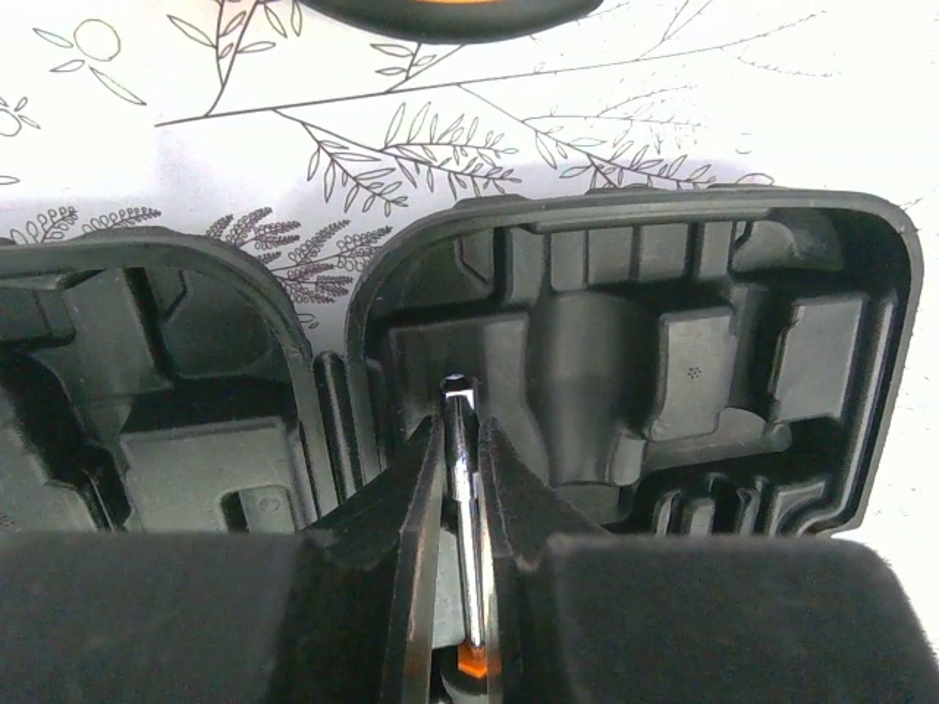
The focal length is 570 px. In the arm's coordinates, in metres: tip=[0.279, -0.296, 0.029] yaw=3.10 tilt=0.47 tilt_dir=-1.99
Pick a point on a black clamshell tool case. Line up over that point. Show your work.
Black clamshell tool case: at (685, 355)
Where the gripper would land: (458, 430)
Error right in the image ≈ 0.058 m
Error up in the image ≈ 0.019 m
Image right, in the arm's axes = (cos(yaw), sin(yaw)) = (cos(3.10), sin(3.10)) = (-0.999, 0.042)
Image up, in the arm's axes = (-sin(yaw), cos(yaw)) = (-0.042, -0.999)
Move = error right * image right + error up * image up = 0.058 * (-0.999, 0.042) + 0.019 * (-0.042, -0.999) = (-0.059, -0.017) m
Target = tip + move = (0.279, -0.296) + (-0.059, -0.017) = (0.220, -0.313) m
Distance to move = sqrt((-0.059)^2 + (-0.017)^2) = 0.061 m
Lined up before moving (within 0.02 m)? 0.061 >= 0.02, so no
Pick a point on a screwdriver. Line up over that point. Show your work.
Screwdriver: at (415, 21)
Where the gripper would land: (458, 430)
Error right in the image ≈ -0.008 m
Error up in the image ≈ 0.093 m
Image right, in the arm's axes = (cos(yaw), sin(yaw)) = (cos(3.10), sin(3.10)) = (-0.999, 0.042)
Image up, in the arm's axes = (-sin(yaw), cos(yaw)) = (-0.042, -0.999)
Move = error right * image right + error up * image up = -0.008 * (-0.999, 0.042) + 0.093 * (-0.042, -0.999) = (0.004, -0.093) m
Target = tip + move = (0.279, -0.296) + (0.004, -0.093) = (0.283, -0.389) m
Distance to move = sqrt(0.004^2 + (-0.093)^2) = 0.093 m
Lined up before moving (within 0.02 m)? 0.093 >= 0.02, so no
